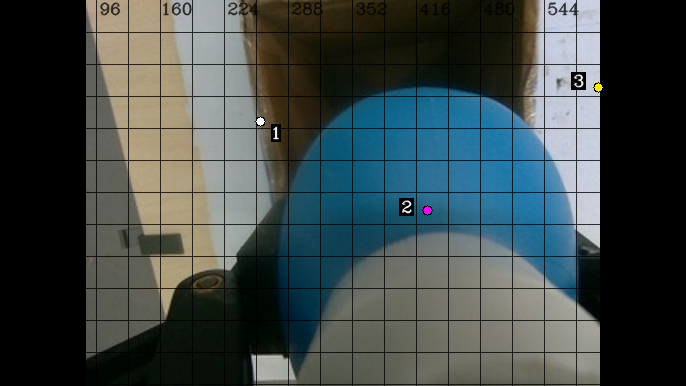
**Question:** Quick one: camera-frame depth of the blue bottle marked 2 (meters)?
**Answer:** 0.075

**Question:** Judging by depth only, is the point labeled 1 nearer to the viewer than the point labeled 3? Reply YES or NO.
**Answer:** YES

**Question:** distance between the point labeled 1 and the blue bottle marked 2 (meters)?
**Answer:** 0.083

